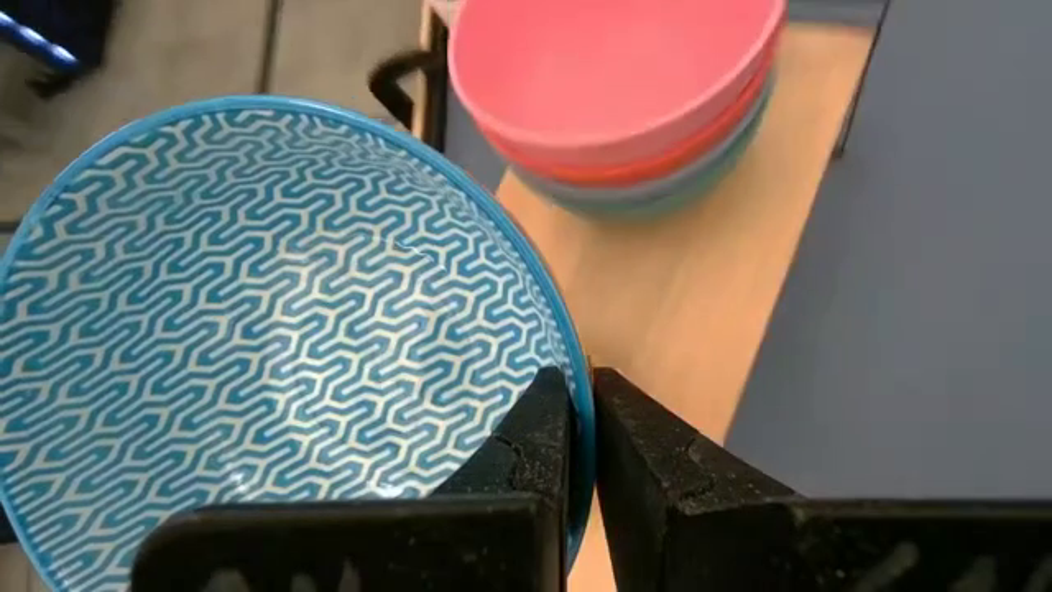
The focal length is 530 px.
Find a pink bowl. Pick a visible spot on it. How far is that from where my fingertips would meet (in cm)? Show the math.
Where the fingertips would meet: at (580, 393), depth ≈ 11.0 cm
Pink bowl: at (594, 79), depth ≈ 28.9 cm
Forward = object depth - fingertip depth = 28.9 - 11.0 = 17.9 cm
Right of the fingertips ≈ 2.4 cm
Down from the fingertips ≈ -13.9 cm
Total distance = √(forward² + right² + down²) = √(17.9² + 2.4² + (-13.9)²) = 22.8 cm
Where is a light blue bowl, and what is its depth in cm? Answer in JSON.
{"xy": [286, 319], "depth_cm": 14.3}
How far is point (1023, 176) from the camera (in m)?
0.41
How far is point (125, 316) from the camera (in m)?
0.13
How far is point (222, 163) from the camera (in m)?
0.12
